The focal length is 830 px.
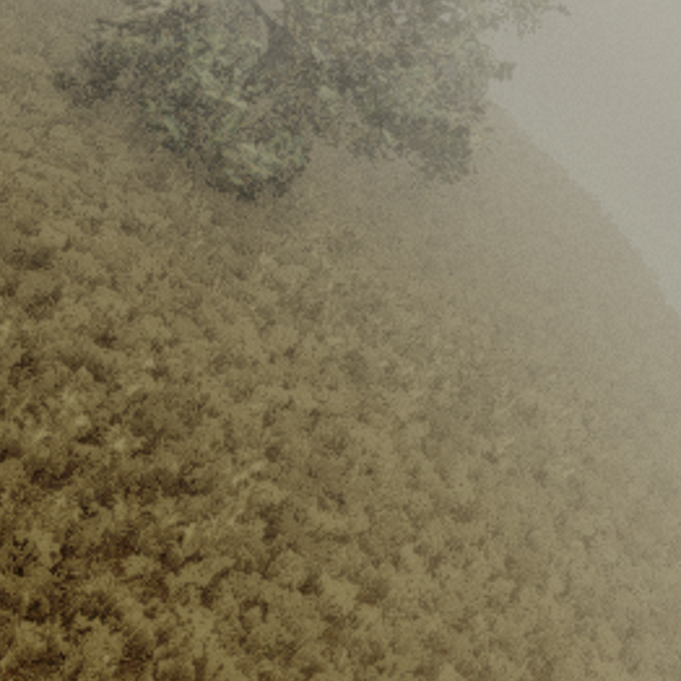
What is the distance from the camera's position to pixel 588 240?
3188 cm

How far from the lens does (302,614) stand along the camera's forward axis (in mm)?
11364

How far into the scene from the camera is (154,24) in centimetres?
1808

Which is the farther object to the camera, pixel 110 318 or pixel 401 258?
pixel 401 258

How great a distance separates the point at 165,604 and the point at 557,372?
13.3 meters

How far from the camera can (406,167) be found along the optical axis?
25987 mm

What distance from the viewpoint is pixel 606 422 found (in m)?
20.4

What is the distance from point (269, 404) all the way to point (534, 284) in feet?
38.5

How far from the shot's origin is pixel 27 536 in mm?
10520

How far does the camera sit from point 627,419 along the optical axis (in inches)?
815

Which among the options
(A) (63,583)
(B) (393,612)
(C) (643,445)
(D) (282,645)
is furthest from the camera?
(C) (643,445)

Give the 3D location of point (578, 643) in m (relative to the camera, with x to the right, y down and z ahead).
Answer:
(3.80, 4.78, 13.18)

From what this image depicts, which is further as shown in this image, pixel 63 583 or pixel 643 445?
pixel 643 445

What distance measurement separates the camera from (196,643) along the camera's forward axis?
34.1ft

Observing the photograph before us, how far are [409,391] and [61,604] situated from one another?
7735 mm

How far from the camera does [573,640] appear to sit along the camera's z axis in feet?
45.4

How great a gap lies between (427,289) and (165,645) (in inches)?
449

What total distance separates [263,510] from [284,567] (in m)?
0.99

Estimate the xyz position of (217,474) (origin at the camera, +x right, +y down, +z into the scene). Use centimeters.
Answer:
(-159, 182, 1261)

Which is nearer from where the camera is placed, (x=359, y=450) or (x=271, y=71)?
(x=359, y=450)

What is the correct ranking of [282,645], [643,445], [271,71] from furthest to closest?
[643,445]
[271,71]
[282,645]

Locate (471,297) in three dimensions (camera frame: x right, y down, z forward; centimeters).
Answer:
(348, -113, 2164)

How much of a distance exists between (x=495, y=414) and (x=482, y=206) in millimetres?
11271
